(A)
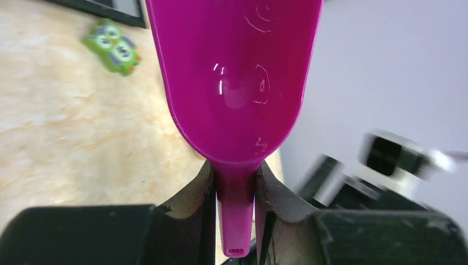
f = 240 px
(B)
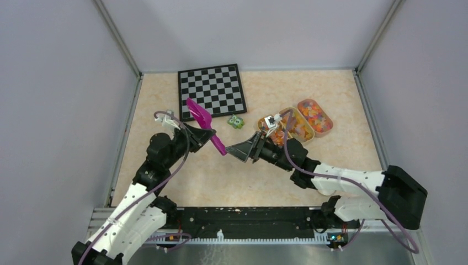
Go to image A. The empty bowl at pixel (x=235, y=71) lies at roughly 0.09 metres from the camera.
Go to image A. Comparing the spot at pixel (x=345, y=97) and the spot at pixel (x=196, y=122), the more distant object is the spot at pixel (x=345, y=97).
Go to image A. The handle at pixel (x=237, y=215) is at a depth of 0.14 metres.
